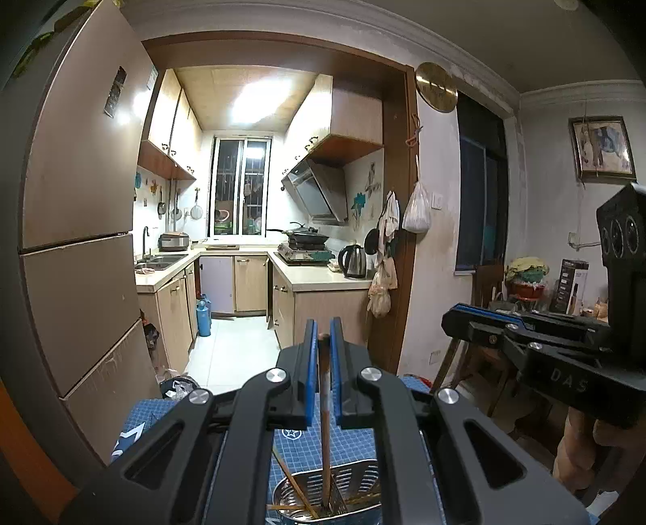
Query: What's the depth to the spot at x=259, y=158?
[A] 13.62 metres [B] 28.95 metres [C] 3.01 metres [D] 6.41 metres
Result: [C]
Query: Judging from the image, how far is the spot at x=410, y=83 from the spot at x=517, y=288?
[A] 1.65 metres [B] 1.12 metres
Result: [A]
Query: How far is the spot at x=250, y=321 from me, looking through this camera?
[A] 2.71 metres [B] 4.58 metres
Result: [A]
